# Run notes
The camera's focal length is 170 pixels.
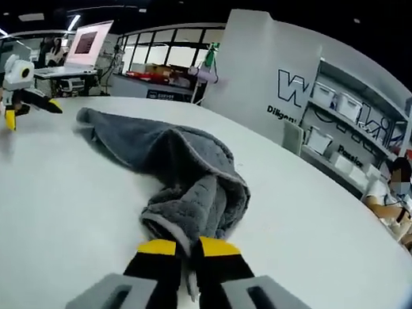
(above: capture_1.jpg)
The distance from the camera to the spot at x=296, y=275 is 0.165 m.
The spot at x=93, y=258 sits 0.112 m from the camera.
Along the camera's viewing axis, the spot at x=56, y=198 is 0.144 m out.
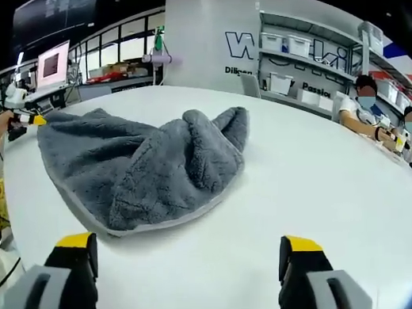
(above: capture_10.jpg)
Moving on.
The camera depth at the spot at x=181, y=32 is 2.261 m.
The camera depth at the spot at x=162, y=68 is 2.616 m.
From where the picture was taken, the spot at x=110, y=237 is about 0.132 m away.
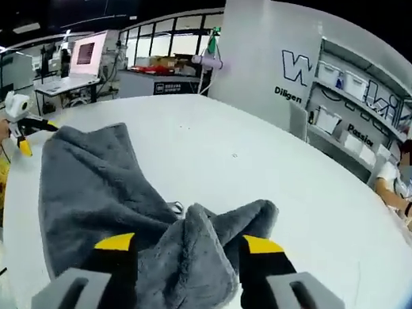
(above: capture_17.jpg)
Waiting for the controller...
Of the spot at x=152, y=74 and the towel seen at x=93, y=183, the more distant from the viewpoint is the spot at x=152, y=74.
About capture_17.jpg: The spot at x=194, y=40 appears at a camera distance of 3.215 m.
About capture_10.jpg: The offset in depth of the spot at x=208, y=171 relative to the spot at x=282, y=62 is -1.859 m.
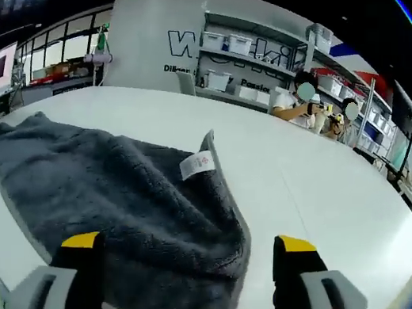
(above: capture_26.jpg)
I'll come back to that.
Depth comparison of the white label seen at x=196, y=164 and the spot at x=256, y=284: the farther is the white label seen at x=196, y=164.
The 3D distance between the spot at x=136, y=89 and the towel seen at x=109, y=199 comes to 1.035 m.
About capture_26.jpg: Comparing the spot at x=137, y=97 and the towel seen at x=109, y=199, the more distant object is the spot at x=137, y=97.
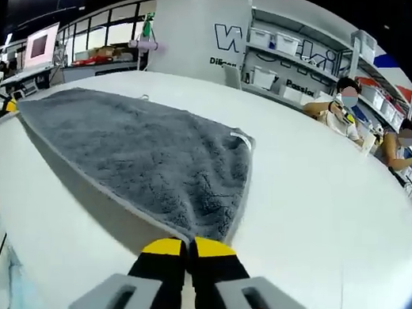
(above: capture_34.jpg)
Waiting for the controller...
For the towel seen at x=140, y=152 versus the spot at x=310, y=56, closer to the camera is the towel seen at x=140, y=152.
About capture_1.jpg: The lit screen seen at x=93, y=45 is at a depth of 0.485 m.
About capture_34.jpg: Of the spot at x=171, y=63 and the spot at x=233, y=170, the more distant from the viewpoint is the spot at x=171, y=63.
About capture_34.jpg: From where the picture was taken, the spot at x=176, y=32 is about 2.215 m away.
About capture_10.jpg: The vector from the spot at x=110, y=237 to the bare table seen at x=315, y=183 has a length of 0.315 m.
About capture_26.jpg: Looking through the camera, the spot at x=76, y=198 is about 0.155 m away.
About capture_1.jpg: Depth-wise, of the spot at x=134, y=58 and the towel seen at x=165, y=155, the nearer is the towel seen at x=165, y=155.
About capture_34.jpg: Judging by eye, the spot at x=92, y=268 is 0.089 m from the camera.
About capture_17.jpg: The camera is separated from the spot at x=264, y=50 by 2.102 m.
